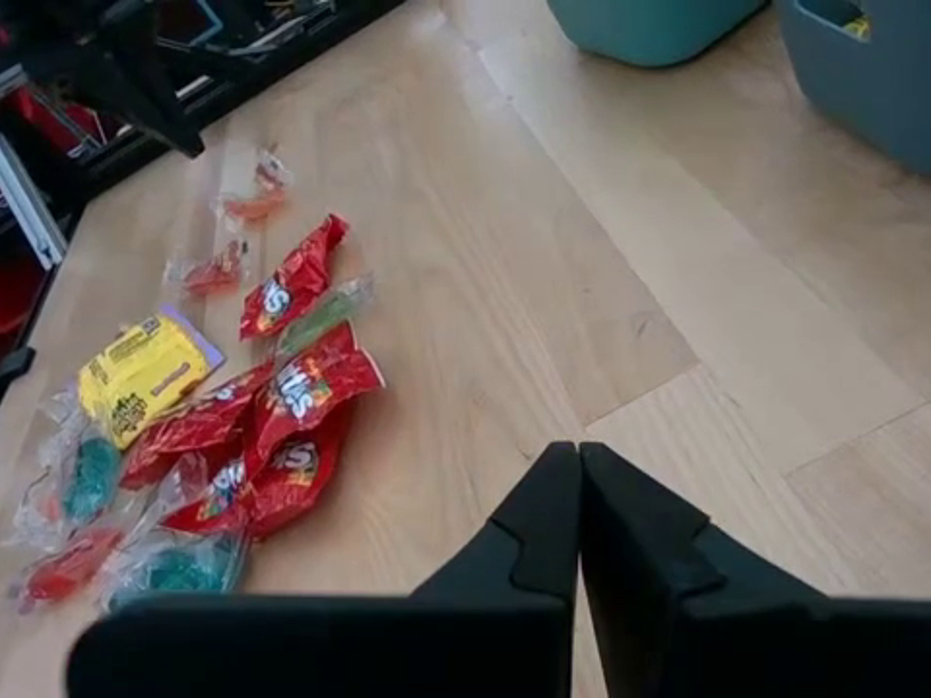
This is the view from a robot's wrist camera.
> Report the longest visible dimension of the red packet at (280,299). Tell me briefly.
Around 8.7 cm, longest side.
